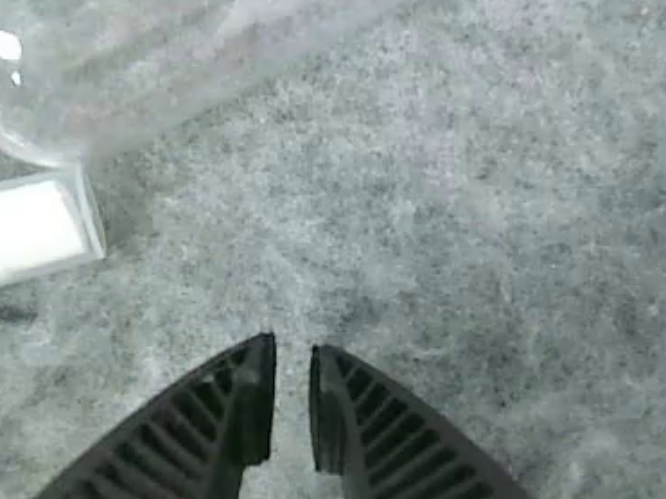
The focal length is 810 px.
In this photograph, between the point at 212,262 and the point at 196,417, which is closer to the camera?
the point at 196,417

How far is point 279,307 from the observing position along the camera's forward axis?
0.500 ft

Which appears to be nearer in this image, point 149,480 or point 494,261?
point 149,480

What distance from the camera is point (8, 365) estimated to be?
0.155m

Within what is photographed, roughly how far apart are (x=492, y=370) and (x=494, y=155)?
0.041 m

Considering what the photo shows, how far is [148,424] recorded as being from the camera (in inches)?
4.42

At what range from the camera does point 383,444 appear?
0.105 m

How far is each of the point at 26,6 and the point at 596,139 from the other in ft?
0.385

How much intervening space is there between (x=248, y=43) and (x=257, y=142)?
0.021 m

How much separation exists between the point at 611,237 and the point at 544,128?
25 mm

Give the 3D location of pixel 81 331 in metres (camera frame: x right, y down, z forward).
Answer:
(-0.047, 0.015, 0.155)

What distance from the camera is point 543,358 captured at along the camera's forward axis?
0.150 meters

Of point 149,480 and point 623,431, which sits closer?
point 149,480

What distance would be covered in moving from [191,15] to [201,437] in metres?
0.090

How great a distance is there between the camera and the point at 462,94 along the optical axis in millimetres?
158

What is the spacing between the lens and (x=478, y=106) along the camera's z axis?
0.157 m

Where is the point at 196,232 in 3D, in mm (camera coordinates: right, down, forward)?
(-26, -3, 156)

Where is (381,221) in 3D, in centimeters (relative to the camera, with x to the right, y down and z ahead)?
(0.9, -0.5, 15.3)

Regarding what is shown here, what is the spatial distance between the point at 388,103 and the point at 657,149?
0.172 feet

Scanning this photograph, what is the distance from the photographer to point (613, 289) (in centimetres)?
15.2

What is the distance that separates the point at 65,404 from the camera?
0.503ft
